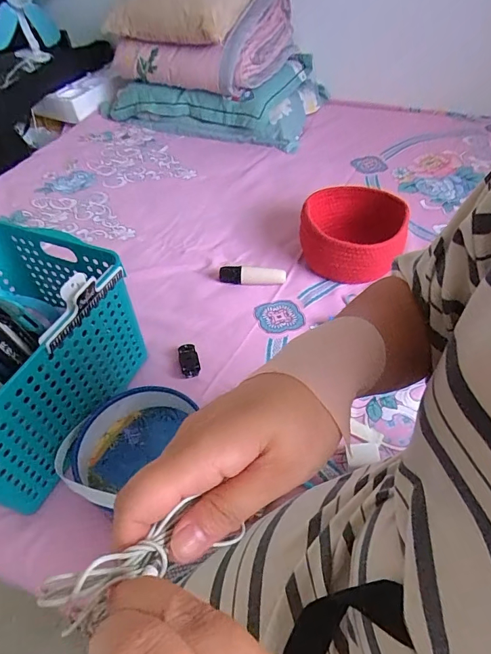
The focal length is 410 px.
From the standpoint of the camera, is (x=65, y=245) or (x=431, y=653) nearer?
(x=431, y=653)

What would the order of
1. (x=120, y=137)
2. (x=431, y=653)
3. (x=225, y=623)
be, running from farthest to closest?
(x=120, y=137), (x=431, y=653), (x=225, y=623)

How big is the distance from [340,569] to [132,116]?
135.8 centimetres

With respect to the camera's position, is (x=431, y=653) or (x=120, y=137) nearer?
(x=431, y=653)

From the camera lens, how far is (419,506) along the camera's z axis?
29.5 centimetres

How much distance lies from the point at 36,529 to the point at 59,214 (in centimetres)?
76.0

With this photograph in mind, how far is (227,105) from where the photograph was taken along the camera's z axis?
1188 mm

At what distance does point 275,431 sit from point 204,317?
0.61m

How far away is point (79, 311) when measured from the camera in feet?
1.67

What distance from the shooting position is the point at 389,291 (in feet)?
1.17

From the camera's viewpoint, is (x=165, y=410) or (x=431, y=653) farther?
(x=165, y=410)

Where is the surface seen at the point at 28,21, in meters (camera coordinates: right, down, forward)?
(-0.684, -0.961, 1.329)

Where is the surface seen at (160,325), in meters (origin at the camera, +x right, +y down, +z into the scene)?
(-0.159, -0.003, 0.772)

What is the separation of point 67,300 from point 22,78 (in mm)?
1348

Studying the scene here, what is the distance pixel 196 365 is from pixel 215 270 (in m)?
0.26

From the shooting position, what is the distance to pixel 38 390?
49.6 cm

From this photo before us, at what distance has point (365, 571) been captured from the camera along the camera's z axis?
12.57 inches

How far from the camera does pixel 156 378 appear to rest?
694 millimetres

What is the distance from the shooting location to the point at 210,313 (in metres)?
0.79

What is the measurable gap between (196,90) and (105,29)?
29.2cm

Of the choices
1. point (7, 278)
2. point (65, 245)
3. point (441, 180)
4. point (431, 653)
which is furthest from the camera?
point (441, 180)

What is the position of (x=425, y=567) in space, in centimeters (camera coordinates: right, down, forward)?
(11.9, 15.9, 26.5)

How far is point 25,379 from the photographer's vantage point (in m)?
0.47
